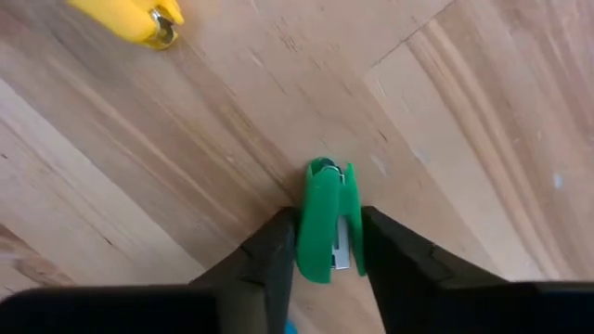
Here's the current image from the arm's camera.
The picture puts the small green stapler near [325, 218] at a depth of 0.09 m.
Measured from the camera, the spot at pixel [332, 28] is 0.08 m away.
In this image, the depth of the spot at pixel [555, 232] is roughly 0.10 m.
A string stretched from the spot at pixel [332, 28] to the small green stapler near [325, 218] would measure 0.05 m.
